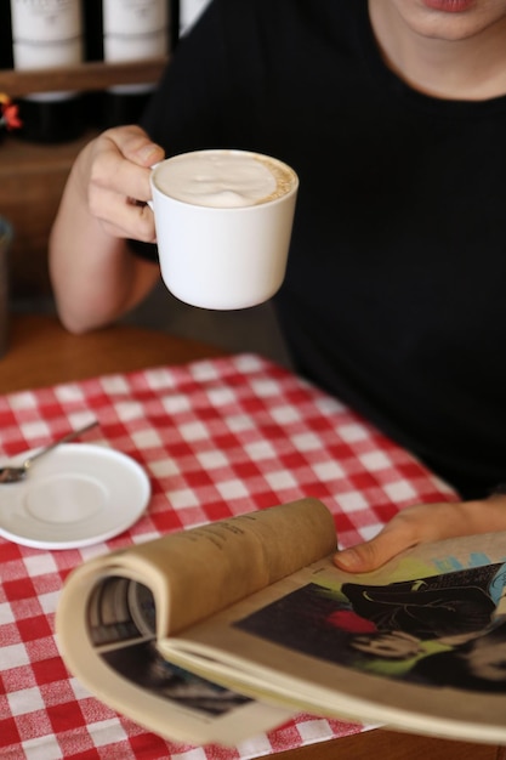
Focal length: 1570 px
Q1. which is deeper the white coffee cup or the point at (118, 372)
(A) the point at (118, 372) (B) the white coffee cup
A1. (A)

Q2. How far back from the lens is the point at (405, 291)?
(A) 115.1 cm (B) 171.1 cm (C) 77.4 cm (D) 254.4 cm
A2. (A)

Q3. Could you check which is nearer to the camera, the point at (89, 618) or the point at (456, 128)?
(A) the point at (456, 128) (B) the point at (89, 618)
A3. (B)

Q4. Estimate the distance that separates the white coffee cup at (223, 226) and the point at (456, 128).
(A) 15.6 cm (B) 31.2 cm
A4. (B)

